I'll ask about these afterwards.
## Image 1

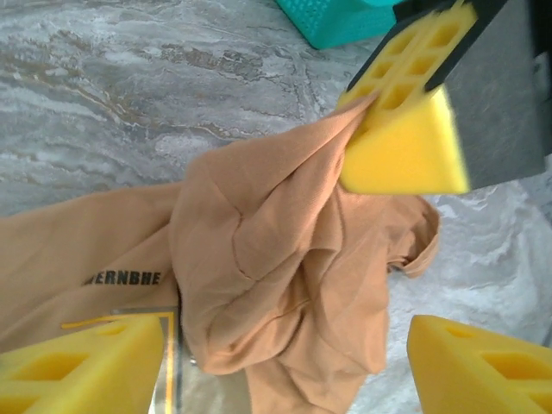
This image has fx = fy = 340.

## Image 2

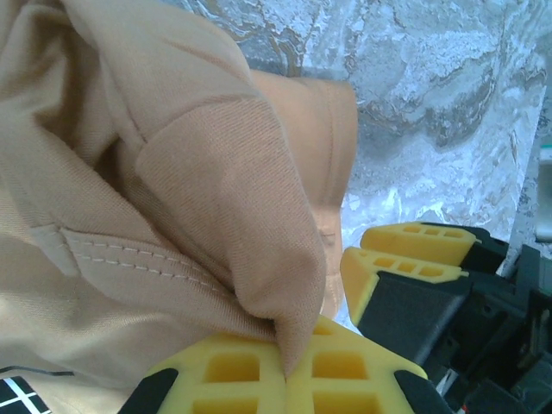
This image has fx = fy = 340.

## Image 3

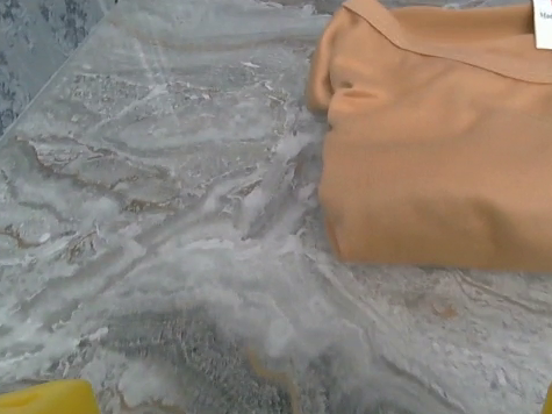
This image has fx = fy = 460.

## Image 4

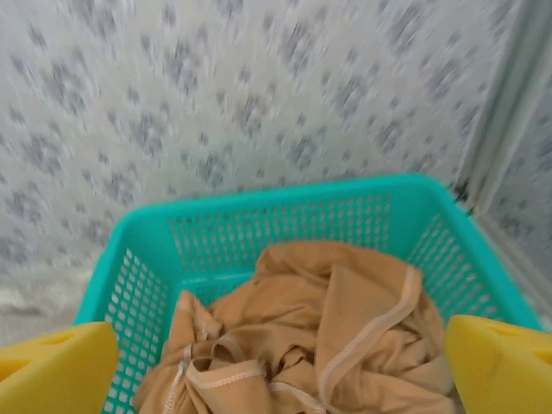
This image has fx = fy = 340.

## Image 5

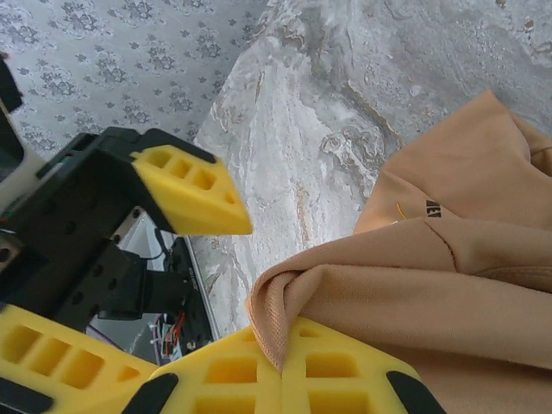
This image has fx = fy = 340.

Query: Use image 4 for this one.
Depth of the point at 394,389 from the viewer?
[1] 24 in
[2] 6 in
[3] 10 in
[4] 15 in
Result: [3]
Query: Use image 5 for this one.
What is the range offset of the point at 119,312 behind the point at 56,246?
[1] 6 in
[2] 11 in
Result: [2]
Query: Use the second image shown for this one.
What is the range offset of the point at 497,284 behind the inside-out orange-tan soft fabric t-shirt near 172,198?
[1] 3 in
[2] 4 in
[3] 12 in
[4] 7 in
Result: [1]
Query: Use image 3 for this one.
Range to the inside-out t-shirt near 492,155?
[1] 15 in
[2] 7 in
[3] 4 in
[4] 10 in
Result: [2]
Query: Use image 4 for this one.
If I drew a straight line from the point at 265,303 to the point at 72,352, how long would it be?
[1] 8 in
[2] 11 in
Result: [2]
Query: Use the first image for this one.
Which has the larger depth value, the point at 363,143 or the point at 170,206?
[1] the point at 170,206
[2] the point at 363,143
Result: [1]
